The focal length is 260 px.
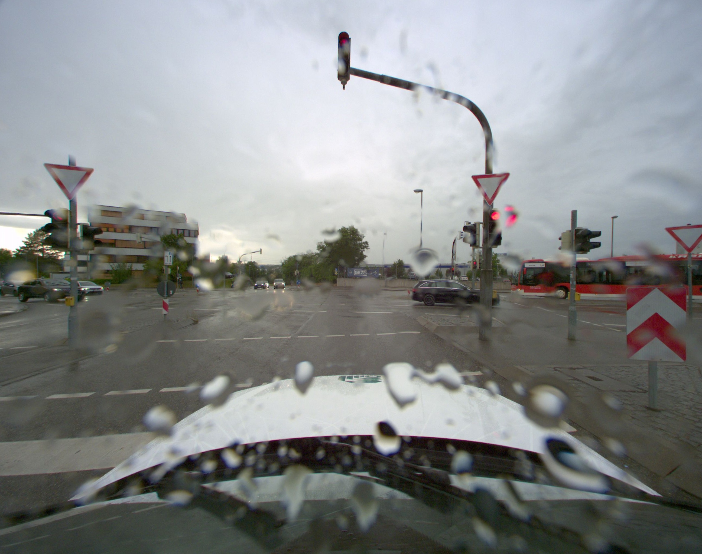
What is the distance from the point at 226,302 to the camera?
18016mm

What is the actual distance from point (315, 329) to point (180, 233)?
6149 cm

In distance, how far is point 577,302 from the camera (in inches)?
118

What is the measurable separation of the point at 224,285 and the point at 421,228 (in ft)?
172

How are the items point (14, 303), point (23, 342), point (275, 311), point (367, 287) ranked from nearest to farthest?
point (23, 342) → point (275, 311) → point (14, 303) → point (367, 287)

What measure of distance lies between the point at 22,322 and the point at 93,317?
203 centimetres

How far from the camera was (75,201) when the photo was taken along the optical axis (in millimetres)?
5757

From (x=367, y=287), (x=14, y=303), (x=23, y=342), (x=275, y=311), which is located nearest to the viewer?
(x=23, y=342)

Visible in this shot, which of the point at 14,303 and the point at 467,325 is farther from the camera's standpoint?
the point at 14,303

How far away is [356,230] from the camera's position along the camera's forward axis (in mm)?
49098

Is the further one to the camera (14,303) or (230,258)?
(230,258)

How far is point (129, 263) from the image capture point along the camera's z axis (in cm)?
5637

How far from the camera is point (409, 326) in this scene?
26.2 feet

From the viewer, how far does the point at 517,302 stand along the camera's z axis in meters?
17.0

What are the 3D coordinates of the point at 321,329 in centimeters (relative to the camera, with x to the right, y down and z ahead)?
(-103, 158, 776)

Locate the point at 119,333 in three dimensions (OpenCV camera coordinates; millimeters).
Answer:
(-6226, 1509, 6918)

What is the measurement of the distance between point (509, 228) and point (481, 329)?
2463 mm

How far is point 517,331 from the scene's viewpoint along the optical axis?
745cm

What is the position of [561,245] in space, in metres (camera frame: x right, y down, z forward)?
(5.40, -0.79, 6.91)

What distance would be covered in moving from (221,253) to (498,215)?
3974 centimetres

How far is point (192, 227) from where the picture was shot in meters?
61.8

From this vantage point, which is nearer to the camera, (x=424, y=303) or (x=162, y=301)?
(x=162, y=301)

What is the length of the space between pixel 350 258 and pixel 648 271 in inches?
1463
